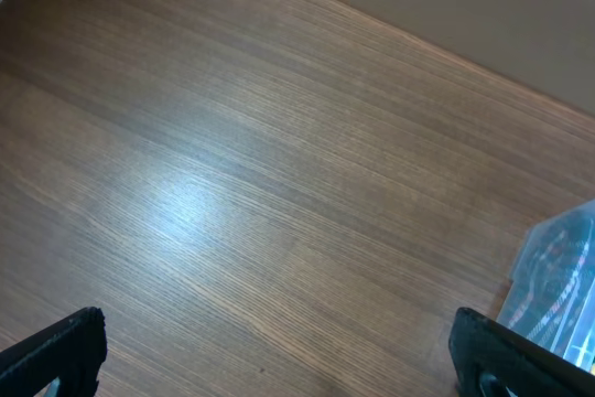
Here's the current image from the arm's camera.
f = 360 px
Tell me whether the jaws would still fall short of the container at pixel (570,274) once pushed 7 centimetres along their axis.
Yes
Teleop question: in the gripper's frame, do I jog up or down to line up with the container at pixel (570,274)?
Down
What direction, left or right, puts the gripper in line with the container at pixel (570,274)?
Right
